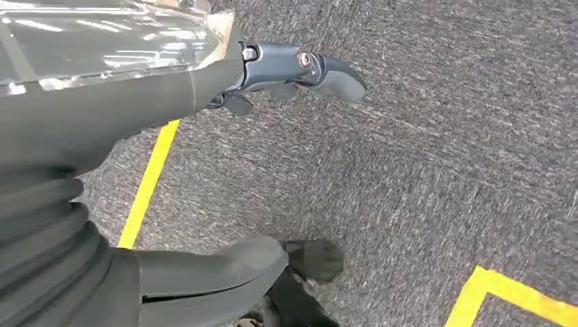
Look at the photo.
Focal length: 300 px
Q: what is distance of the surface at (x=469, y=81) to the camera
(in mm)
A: 607 mm
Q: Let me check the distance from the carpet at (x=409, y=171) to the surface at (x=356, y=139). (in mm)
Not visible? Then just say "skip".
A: 127 mm
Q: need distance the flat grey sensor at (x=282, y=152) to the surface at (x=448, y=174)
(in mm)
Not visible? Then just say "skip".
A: skip
